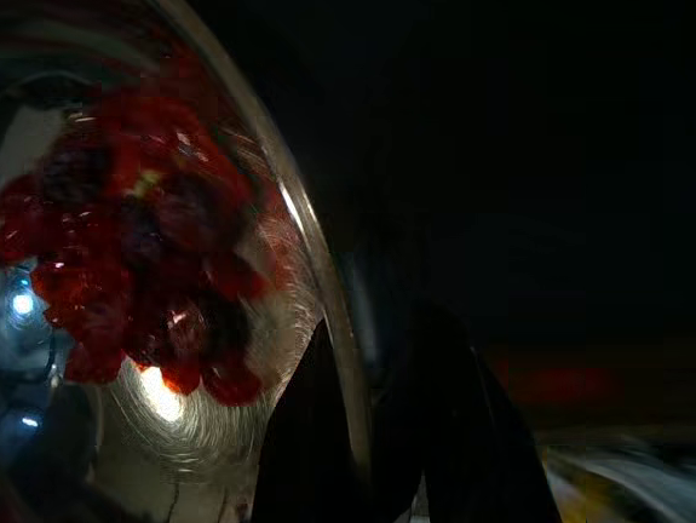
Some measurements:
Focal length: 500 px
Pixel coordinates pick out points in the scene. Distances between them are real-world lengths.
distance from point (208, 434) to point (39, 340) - 0.07 m.
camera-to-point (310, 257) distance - 0.07 m.
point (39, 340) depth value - 0.17 m.
